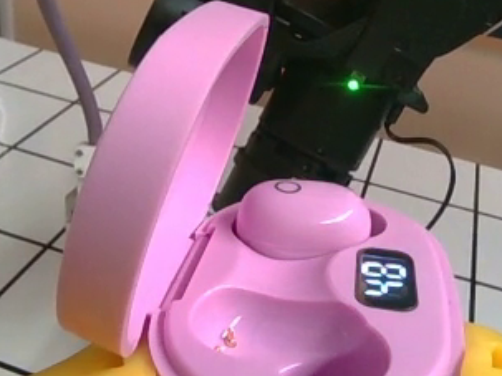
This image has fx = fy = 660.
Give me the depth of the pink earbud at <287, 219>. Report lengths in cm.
About 9.6 centimetres from the camera.
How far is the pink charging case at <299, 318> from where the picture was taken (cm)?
Roughly 8.5 centimetres from the viewpoint.
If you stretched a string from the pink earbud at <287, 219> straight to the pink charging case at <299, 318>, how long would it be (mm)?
16 millimetres
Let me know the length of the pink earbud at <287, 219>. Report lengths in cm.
Around 2.1 centimetres long.
